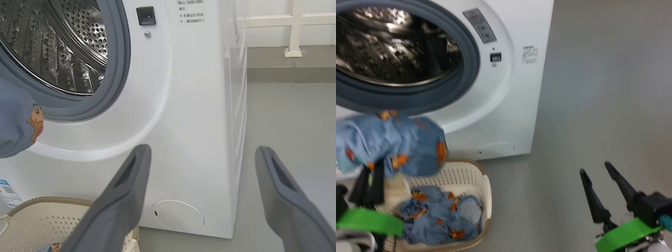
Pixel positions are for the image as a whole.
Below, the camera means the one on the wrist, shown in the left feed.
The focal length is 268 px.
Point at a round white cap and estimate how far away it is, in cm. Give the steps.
Position in the image: (178, 215)
Endpoints: (151, 207), (202, 224)
Span in pixels = √((202 − 151)² + (224 − 207)²) = 54 px
True span ≈ 10.3 cm
Distance = focal length × true span ÷ span in pixels = 268 × 10.3 ÷ 54 = 51.1 cm
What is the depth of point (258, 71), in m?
1.080
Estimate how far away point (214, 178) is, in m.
0.431
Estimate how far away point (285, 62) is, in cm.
108.0
